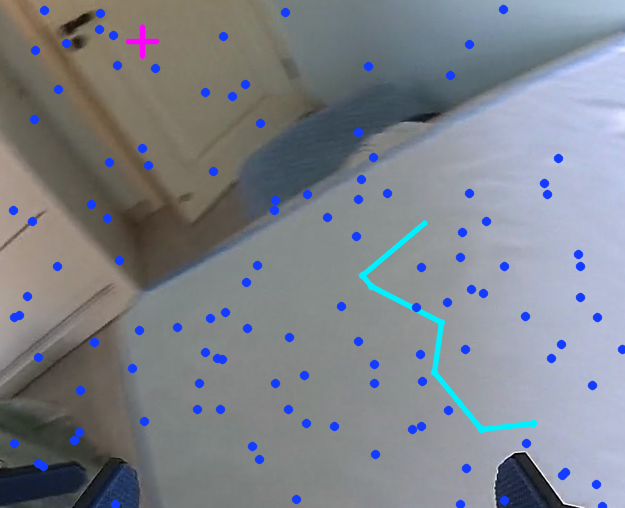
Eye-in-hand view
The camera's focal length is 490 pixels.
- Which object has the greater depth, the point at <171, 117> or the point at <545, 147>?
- The point at <171, 117>.
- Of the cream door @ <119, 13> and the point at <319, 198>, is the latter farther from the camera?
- no
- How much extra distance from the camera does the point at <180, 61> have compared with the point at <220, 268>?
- Around 127.3 cm, I think.
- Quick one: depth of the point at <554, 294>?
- Its depth is about 27.5 cm.
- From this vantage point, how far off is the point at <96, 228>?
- 161.0 cm or so.
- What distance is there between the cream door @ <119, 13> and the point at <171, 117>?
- About 44.7 cm.
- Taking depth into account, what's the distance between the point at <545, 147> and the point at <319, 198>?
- That's roughly 19.7 cm.
